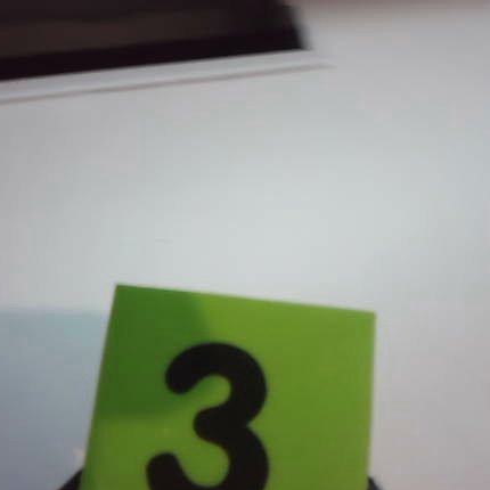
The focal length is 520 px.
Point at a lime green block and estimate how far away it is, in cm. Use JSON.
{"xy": [230, 432], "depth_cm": 8.7}
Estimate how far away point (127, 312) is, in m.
0.09
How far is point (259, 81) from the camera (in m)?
0.31
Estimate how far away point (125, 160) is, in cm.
27.8
